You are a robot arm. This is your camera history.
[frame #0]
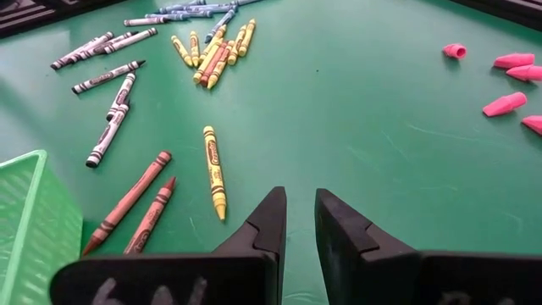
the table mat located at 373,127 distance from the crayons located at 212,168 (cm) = 14
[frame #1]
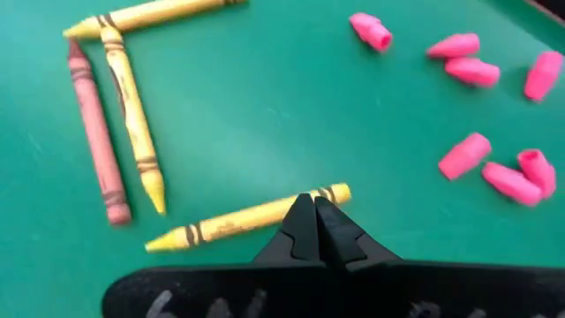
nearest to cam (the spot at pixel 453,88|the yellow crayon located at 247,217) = yellow crayon located at 247,217
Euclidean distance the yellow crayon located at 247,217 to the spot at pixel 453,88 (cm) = 14
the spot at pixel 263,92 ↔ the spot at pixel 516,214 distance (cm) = 16
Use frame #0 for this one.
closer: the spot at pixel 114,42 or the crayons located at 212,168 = crayons located at 212,168
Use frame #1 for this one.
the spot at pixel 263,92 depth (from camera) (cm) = 17
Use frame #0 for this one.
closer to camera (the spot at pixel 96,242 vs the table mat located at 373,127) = spot at pixel 96,242
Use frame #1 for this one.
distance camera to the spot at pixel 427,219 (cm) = 15
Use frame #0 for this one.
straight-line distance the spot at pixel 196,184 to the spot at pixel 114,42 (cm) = 33
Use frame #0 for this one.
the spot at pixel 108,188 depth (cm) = 23
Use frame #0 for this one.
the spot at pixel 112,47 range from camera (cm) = 41
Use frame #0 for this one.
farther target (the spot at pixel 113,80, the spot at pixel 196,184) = spot at pixel 113,80
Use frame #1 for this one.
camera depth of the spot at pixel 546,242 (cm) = 15
